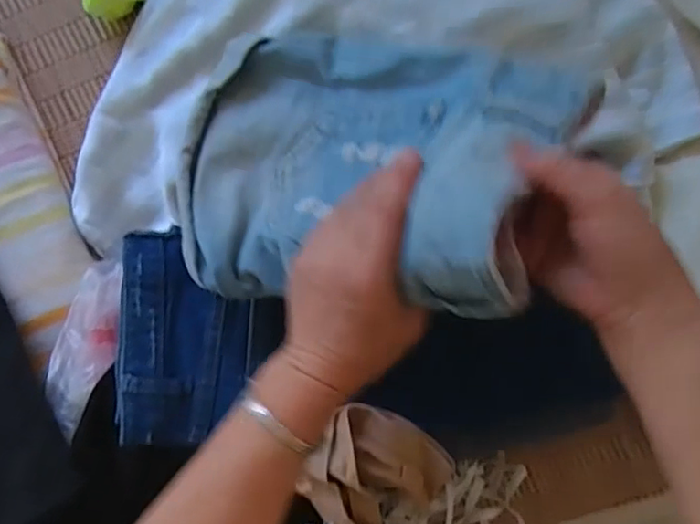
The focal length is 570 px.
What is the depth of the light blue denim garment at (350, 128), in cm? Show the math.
Edge pixels: (213, 107), (598, 107)
Real size ≈ 24.9 cm
Size in pixels = 598 - 213 = 385 px
Distance = focal length * real size / size in pixels = 570 * 24.9 / 385 = 36.9 cm
